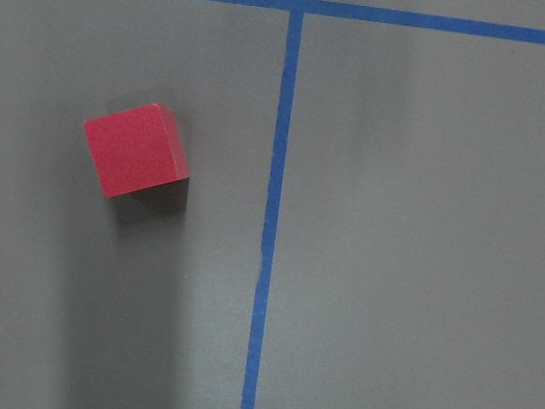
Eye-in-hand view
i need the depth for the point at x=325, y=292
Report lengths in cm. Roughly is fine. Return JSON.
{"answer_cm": 35}

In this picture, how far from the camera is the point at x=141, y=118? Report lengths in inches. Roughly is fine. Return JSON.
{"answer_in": 11}

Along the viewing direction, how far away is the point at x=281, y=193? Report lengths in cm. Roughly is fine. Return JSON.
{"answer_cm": 35}

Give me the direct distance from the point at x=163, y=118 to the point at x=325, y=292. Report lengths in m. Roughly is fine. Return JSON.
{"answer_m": 0.18}

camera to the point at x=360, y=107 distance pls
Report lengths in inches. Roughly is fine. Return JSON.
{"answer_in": 14}

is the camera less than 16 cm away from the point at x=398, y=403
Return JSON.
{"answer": false}

